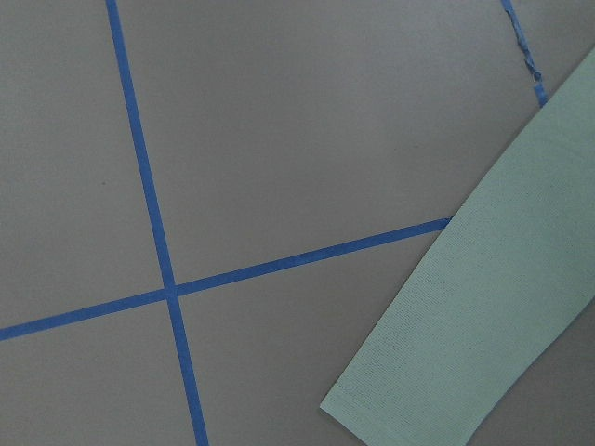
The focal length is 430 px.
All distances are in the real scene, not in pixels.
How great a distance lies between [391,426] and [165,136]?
33.9 cm

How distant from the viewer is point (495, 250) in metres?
0.41

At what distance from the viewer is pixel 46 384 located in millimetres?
374

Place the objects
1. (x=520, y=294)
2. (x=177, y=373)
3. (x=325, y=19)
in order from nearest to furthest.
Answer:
1. (x=177, y=373)
2. (x=520, y=294)
3. (x=325, y=19)

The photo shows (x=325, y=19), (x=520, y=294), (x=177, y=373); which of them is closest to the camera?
(x=177, y=373)

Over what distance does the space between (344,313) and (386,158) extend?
0.15 m

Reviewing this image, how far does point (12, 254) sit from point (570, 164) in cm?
53.9

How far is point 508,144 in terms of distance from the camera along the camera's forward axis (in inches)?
16.98

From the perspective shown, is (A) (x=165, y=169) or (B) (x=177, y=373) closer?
(B) (x=177, y=373)

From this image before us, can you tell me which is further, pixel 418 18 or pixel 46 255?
pixel 418 18

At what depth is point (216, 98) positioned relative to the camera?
42.4 cm

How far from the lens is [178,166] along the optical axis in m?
0.41

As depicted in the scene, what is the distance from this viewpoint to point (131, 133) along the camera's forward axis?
0.41 metres

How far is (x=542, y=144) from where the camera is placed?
0.43 metres

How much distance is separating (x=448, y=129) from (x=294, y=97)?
0.515 feet

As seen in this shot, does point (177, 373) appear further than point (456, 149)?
No

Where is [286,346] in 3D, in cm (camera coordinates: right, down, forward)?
(-1.0, 10.8, 38.9)

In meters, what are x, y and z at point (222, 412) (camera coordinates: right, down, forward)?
(-0.066, 0.163, 0.377)

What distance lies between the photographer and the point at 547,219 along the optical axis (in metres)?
0.42

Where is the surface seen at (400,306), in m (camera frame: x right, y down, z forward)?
(0.094, 0.074, 0.399)

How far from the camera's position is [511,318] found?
40.2cm

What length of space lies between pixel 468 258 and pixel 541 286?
0.07 m

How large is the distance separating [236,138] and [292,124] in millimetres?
56
